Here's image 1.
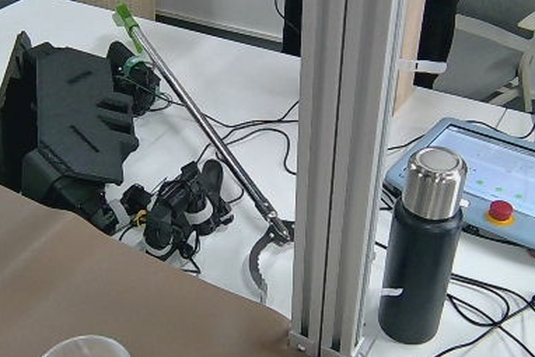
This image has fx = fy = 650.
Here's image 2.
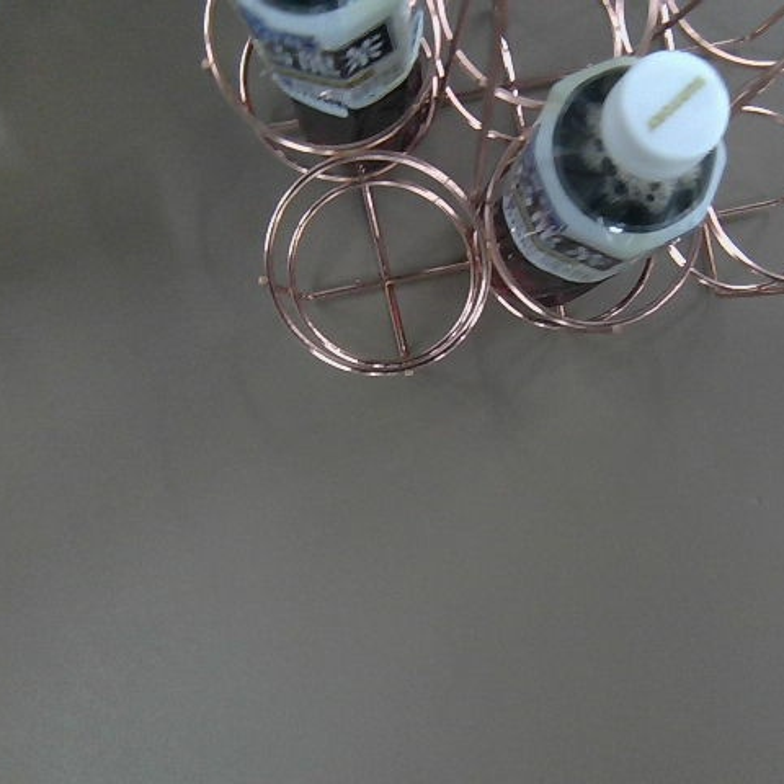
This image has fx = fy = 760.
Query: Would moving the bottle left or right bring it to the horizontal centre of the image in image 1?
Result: left
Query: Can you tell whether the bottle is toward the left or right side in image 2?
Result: right
